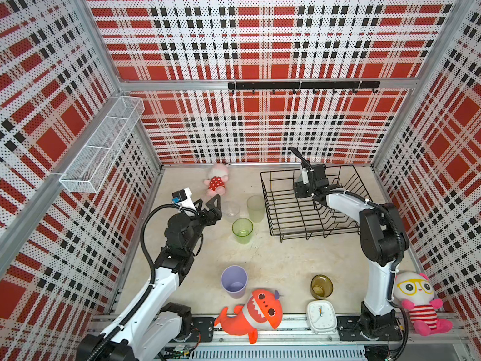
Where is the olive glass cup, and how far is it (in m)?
(321, 287), 0.834 m
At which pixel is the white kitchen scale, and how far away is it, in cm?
(322, 314), 75.3 cm
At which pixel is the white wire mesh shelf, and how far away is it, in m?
(96, 157), 0.738 m
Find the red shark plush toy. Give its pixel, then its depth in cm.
(264, 308), 70.9 cm
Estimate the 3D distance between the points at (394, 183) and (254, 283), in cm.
82.1
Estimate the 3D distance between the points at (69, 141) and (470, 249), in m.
1.28
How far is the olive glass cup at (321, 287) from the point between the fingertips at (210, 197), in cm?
51.8
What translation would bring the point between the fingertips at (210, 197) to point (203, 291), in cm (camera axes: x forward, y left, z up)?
4.9, 3.5, -34.3
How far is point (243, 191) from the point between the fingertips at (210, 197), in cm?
35.9
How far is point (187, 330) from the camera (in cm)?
68.3
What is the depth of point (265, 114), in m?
1.05
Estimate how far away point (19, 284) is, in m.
0.55
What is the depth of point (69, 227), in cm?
69.0
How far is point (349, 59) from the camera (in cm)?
86.0
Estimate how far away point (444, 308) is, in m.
0.83
